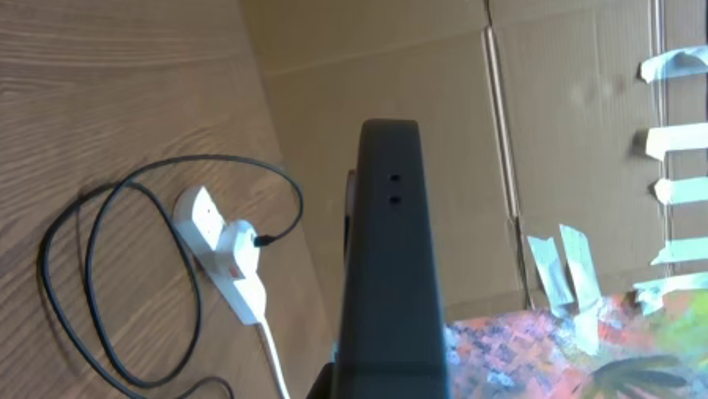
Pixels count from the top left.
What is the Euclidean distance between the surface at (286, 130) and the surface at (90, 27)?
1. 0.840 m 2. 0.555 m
2
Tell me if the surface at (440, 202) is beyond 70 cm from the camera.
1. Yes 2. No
1
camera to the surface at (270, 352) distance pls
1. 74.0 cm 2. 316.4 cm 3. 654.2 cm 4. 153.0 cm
1
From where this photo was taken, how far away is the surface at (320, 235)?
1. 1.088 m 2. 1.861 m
1
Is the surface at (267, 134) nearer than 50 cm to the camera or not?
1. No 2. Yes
1
